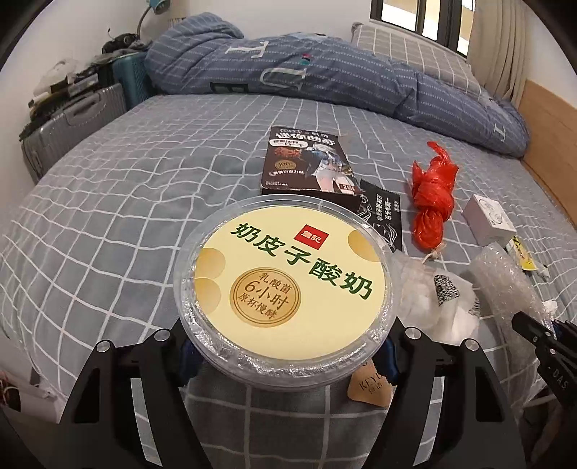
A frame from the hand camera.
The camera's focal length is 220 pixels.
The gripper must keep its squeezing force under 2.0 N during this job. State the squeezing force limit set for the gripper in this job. 2.0 N
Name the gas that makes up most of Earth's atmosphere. Nitrogen
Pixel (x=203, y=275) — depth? ~7.3 cm.
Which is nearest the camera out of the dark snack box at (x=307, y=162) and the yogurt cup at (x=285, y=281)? The yogurt cup.
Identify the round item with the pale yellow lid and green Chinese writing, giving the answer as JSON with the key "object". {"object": "yogurt cup"}
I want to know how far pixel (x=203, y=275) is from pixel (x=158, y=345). ~3.3 cm.
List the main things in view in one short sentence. A sealed yogurt cup, a dark box, a red plastic bag, a small white box, clear plastic bags and bedding on a bed, with a suitcase beside it and black gripper fingers in front.
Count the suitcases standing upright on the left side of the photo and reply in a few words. One suitcase
